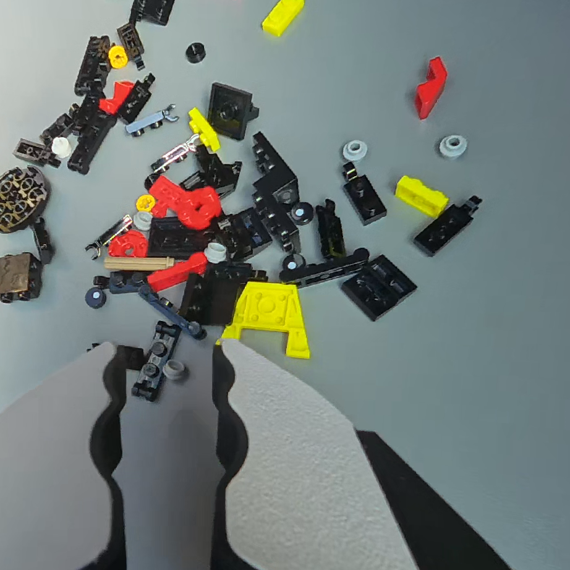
the small black plate at column 156, row 365 depth (from camera):
16.8 cm
the point at column 271, row 193 depth (from camera):
17.7 cm
viewer distance to the point at column 331, row 183:
19.6 cm
the point at column 220, row 100 range from camera:
20.4 cm
